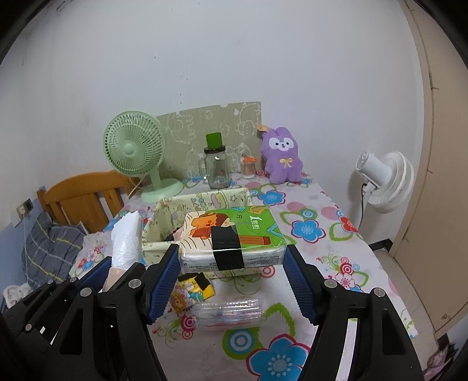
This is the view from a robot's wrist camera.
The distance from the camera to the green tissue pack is 11.6 cm.
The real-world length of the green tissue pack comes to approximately 6.8 cm.
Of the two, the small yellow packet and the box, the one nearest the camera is the small yellow packet.
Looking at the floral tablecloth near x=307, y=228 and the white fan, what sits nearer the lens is the floral tablecloth.
